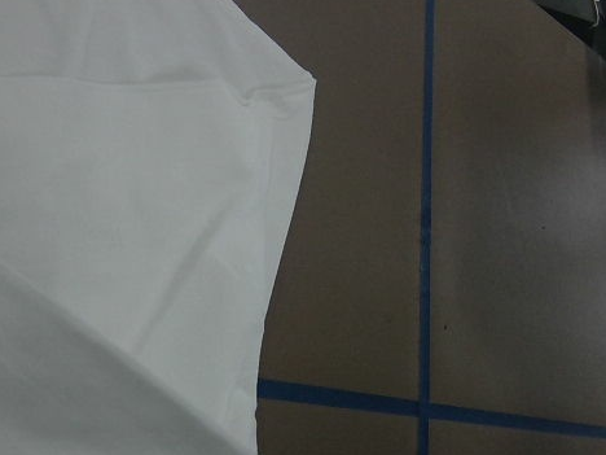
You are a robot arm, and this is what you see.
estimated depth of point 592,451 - 20.2 inches.
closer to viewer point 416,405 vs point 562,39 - Point 416,405.
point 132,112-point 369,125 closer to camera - Point 132,112.
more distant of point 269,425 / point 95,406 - Point 269,425.
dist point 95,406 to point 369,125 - 10.8 inches.
